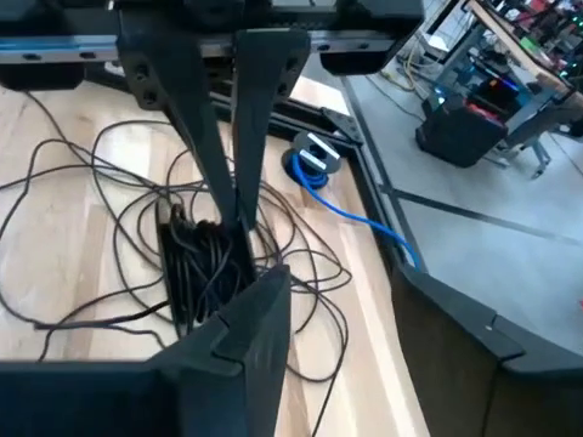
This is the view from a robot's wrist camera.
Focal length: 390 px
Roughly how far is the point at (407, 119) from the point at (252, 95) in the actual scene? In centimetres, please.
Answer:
about 294.2 centimetres
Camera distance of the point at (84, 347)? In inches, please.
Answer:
about 10.5 inches
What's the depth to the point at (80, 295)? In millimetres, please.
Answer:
about 286 millimetres
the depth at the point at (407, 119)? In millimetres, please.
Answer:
about 2878 millimetres
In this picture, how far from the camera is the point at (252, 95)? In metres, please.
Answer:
about 0.156 metres
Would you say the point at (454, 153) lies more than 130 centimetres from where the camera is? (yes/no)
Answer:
yes
